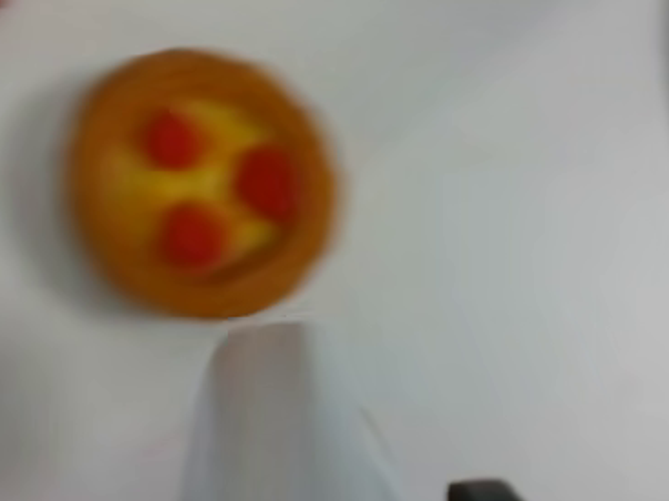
The actual distance between the spot at pixel (x=219, y=161) and the spot at pixel (x=427, y=376) is close to 4 inches.
The spot at pixel (x=102, y=379) appears at a camera distance of 12 inches.
From the spot at pixel (x=31, y=246) to the spot at pixel (x=440, y=20) it is 5 inches.
The estimated distance from the spot at pixel (x=256, y=221) to the spot at pixel (x=102, y=379) is 3 inches.
Relative to the camera, the spot at pixel (x=256, y=221) sits at a depth of 11 inches.
Along the camera's viewing axis, the spot at pixel (x=70, y=490) is 12 inches out.
Checking the spot at pixel (x=219, y=161) against the spot at pixel (x=440, y=20), the farther from the camera turns out to be the spot at pixel (x=440, y=20).
